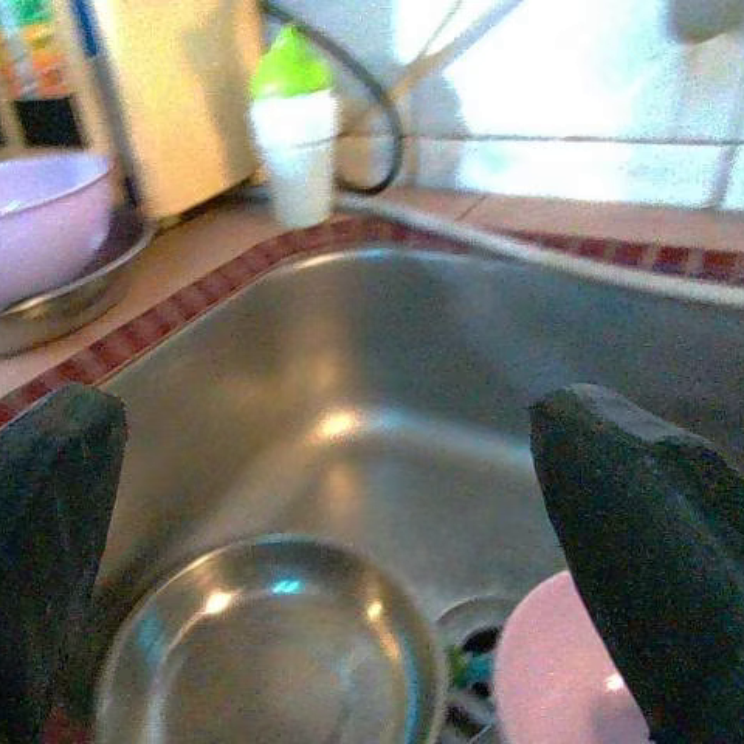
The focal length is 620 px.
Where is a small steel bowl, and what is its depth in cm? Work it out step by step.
Location: (278, 639)
Endpoints: (117, 639), (433, 639)
Span in pixels = 433 − 117 = 316 px
Physical span ≈ 15.8 cm
Depth = focal length × physical span / span in pixels = 620 × 15.8 / 316 = 31.0 cm
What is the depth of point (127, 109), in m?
0.366
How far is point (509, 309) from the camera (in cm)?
35.2
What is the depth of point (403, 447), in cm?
40.6
